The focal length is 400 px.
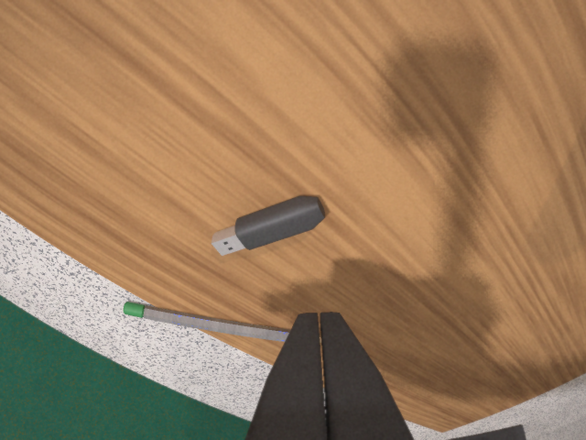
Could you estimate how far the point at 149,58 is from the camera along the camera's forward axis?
0.110m

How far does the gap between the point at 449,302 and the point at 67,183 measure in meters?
0.193

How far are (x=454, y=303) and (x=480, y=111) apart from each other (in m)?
0.115

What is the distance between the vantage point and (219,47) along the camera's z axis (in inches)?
4.30

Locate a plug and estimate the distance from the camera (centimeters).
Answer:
(270, 225), 14.5 centimeters

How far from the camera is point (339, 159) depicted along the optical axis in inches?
5.41

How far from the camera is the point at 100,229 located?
160 mm

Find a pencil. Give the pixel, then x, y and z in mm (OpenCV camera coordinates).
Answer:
(205, 323), at (-46, 54, 200)

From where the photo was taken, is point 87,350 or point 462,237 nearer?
point 462,237

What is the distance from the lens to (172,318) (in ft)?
0.645

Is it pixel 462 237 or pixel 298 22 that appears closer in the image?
pixel 298 22

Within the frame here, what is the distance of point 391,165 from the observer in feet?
0.457

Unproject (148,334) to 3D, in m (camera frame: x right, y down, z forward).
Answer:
(-0.086, 0.068, 0.220)

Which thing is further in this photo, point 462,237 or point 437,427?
point 437,427

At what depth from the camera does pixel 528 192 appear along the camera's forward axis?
0.147 metres

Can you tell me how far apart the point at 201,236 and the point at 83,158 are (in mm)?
59

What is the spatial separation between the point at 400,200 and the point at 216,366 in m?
0.169

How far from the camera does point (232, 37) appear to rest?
107 millimetres

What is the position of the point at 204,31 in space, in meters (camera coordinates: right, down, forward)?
(-0.026, -0.055, 0.106)
